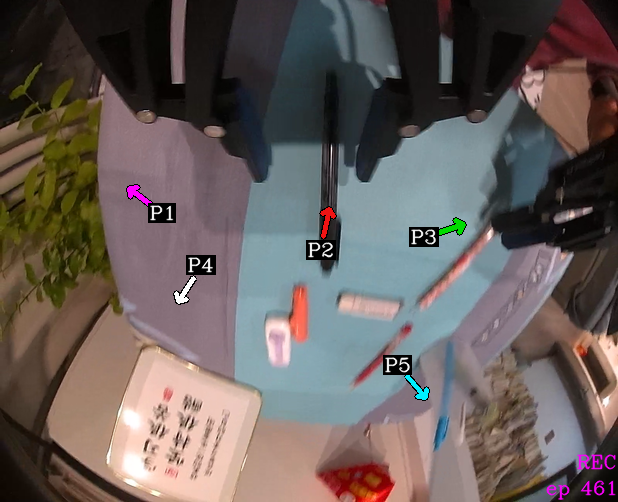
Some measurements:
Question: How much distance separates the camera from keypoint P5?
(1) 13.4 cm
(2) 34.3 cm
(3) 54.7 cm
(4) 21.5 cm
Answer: (2)

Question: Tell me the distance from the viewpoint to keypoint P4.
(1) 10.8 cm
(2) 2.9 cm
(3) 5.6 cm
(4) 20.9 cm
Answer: (4)

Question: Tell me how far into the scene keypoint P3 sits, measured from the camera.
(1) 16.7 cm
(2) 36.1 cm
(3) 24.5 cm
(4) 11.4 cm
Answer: (1)

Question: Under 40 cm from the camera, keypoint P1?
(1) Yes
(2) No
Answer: (1)

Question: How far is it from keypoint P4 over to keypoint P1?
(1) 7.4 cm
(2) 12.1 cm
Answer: (2)

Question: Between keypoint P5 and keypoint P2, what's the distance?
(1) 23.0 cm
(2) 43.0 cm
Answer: (2)

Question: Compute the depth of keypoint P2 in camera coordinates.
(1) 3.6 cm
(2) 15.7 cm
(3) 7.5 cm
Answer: (2)

